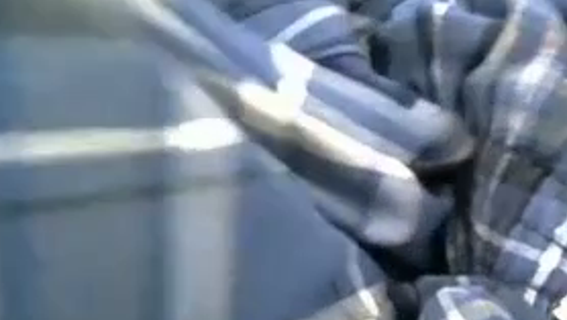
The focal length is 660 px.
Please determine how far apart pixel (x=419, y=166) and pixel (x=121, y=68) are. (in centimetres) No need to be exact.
5 cm
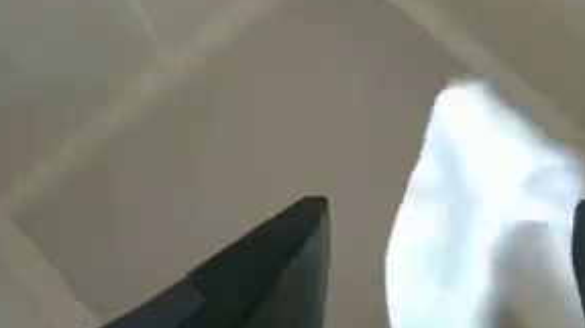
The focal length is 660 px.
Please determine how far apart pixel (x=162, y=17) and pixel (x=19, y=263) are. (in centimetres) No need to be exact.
15 cm
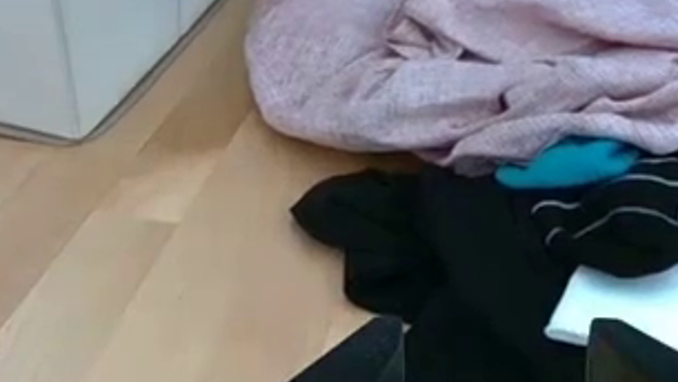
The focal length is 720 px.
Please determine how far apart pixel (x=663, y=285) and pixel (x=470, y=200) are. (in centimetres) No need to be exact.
10 cm
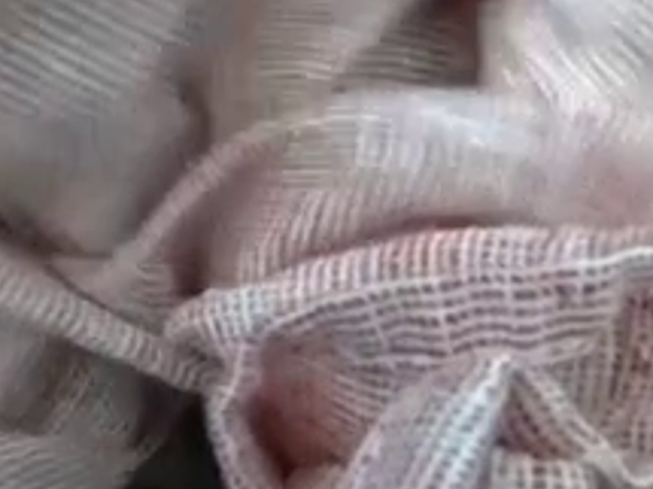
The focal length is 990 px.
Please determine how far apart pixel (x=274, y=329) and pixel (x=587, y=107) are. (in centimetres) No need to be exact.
5 cm
